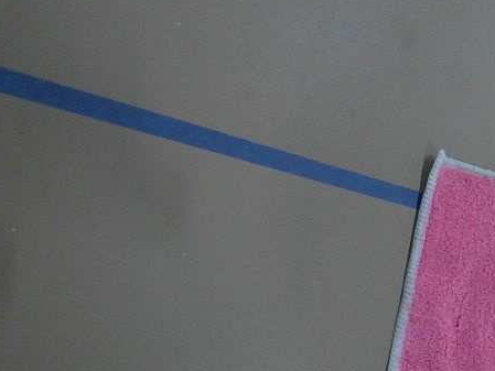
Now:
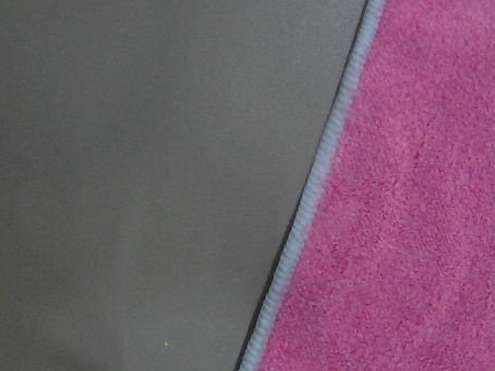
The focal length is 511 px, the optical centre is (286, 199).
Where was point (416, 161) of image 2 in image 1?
[457, 328]
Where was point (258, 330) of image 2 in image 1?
out of view
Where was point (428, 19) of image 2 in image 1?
[455, 232]
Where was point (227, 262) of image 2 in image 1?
out of view
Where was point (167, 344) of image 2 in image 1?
out of view
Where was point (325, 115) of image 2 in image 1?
[396, 313]
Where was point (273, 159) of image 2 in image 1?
[368, 352]
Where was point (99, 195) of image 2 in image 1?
out of view
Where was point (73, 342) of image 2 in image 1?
out of view
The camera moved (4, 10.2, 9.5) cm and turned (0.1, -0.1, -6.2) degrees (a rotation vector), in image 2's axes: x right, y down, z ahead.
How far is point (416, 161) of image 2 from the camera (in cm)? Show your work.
In image 1: (457, 328)
Lens distortion: small
Without the rotation = (457, 328) rotated by (-0.1, 0.1, 6.2) degrees = (443, 347)
Parallax in y = 347 - 161 = 186 px
Pixels from centre = 347 - 199 = 148 px
Depth = (focal length × move down - pixels from centre × move ahead) / parallax = (511 × 10.2 - 148 × 9.5) / 186 = (5212.2 - 1406) / 186 = 3806.2 / 186 = 20.5 cm
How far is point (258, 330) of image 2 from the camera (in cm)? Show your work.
In image 1: out of view, so can't triangulate
Depth by eye ≈ 18.1 cm
